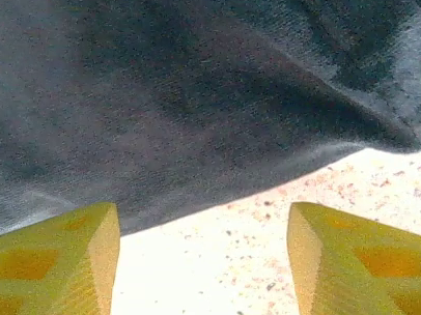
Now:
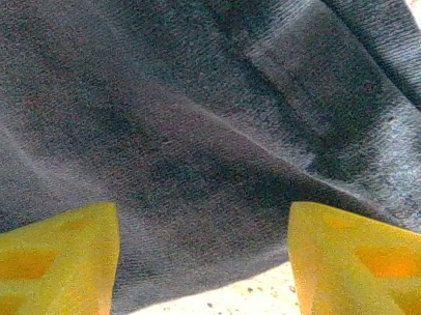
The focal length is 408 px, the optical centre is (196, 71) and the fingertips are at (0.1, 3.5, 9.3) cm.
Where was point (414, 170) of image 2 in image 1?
out of view
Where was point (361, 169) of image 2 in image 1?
[380, 77]
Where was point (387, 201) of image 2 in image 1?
[401, 109]
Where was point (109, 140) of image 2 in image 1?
[155, 53]
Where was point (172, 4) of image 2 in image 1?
out of view
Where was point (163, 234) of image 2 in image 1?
[200, 139]
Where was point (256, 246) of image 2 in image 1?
[284, 151]
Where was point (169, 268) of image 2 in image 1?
[201, 174]
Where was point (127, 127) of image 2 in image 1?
[173, 43]
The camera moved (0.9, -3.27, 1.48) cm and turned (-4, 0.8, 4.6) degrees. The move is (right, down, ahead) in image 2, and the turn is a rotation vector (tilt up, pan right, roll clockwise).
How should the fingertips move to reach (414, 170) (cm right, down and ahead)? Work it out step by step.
Same point in image 1: out of view, so can't triangulate
Depth by eye ≈ 9.3 cm
Right of the camera = (x - centre x) · depth / focal length = (414 - 196) · 9.3 / 408 = 5.0 cm
Down from the camera = (y - centre y) · depth / focal length = (170 - 71) · 9.3 / 408 = 2.3 cm
Offset = (right, down, depth) - fingertips = (5.0, 2.3, 9.3) - (0.1, 3.5, 9.3) = (4.9, -1.2, 0.0) cm
Would the fingertips close on that exact spot? maybe
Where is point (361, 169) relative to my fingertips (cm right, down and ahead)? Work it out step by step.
Same point in image 1: (380, 77)
Lens distortion: small
Without the rotation = (380, 77) rotated by (4, -0.8, -4.6) degrees = (372, 34)
Shift in y = 34 - 169 = -135 px
Pixels from centre = 34 - 71 = -37 px
Depth = (focal length · move down - pixels from centre · move ahead) / shift = (408 · (-3.27) - (-37) · 1.48) / (-135) = (-1334.16 - (-54.76)) / (-135) = -1279.4 / (-135) = 9.5 cm
Right of the camera = (x - centre x) · depth / focal length = (361 - 196) · 9.5 / 408 = 3.8 cm
Down from the camera = (y - centre y) · depth / focal length = (169 - 71) · 9.5 / 408 = 2.3 cm
Offset = (right, down, depth) - fingertips = (3.8, 2.3, 9.5) - (0.1, 3.5, 9.3) = (3.7, -1.2, 0.2) cm
Would the fingertips close on that exact spot? maybe
